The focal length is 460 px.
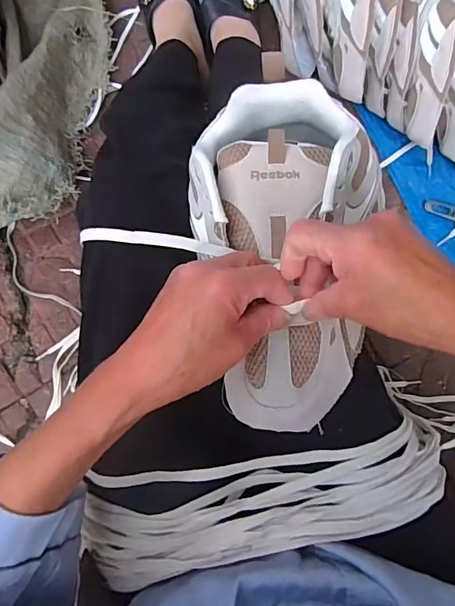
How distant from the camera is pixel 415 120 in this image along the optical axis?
24.49 inches

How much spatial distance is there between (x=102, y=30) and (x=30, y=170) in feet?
0.80

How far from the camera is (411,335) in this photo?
0.24m

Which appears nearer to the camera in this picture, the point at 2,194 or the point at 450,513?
the point at 2,194

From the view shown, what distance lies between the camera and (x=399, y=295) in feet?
0.78

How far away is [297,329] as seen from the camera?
324 millimetres

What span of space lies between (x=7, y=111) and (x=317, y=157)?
1.519ft

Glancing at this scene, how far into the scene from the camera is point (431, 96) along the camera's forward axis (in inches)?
23.29

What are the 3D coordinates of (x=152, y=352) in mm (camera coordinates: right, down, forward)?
(-40, 26, 255)

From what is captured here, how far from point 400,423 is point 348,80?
47.0 cm

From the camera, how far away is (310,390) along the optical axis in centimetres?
32.7

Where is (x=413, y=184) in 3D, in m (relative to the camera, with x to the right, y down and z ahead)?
(0.286, -0.182, 0.694)

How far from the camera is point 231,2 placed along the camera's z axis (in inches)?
24.11

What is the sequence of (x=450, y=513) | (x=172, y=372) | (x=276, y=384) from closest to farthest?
1. (x=172, y=372)
2. (x=276, y=384)
3. (x=450, y=513)

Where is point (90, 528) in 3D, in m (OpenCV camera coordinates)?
(-0.109, 0.178, 0.384)

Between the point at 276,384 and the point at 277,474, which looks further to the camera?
the point at 277,474

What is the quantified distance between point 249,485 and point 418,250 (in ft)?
0.76

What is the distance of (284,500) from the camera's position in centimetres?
35.5

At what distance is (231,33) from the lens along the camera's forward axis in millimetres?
600

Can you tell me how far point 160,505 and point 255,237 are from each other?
214 mm

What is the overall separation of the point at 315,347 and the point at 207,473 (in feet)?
0.44

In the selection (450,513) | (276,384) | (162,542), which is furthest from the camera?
(450,513)
